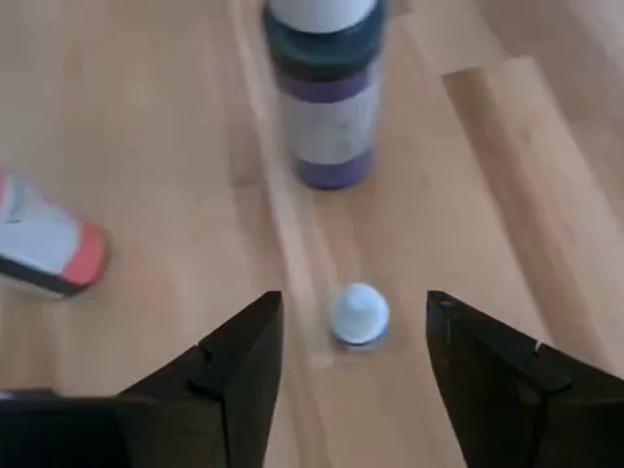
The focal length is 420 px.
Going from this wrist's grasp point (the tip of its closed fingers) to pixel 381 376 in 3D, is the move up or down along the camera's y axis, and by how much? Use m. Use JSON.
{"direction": "down", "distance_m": 0.033}

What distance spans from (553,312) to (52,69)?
0.26 metres

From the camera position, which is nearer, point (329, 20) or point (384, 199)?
point (329, 20)

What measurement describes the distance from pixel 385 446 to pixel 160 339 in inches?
3.60

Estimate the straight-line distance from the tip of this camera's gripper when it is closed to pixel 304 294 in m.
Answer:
0.06

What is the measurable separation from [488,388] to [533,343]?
1.1cm

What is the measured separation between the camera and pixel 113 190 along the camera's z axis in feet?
0.61

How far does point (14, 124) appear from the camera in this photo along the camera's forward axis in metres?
0.20

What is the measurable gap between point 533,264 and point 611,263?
1.18 inches

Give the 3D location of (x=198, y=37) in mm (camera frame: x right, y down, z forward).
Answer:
(-58, -100, 214)

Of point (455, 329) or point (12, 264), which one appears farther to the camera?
point (12, 264)

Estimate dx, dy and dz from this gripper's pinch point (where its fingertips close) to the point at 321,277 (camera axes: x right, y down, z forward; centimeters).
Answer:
(-0.9, -0.2, 5.7)

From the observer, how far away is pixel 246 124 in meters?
0.19

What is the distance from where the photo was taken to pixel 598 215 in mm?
167

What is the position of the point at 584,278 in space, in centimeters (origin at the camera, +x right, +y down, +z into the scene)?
(10.5, 1.7, 15.9)

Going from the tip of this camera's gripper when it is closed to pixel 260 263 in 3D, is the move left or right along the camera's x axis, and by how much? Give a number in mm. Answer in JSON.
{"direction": "left", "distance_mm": 33}

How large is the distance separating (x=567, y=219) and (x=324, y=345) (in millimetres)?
110

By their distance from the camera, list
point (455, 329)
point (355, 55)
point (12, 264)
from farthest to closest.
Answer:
point (12, 264)
point (355, 55)
point (455, 329)

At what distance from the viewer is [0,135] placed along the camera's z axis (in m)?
0.20

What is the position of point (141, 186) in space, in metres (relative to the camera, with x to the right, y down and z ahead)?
(-0.075, -0.021, 0.186)

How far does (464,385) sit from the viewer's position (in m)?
0.08

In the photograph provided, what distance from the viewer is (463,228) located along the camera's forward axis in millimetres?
169

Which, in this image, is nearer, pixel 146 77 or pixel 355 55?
pixel 355 55

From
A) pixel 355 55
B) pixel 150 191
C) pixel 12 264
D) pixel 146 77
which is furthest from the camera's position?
pixel 146 77

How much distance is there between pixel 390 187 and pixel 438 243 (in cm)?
3.1

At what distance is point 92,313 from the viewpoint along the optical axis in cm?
16.7

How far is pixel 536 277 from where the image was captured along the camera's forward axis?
0.16 meters
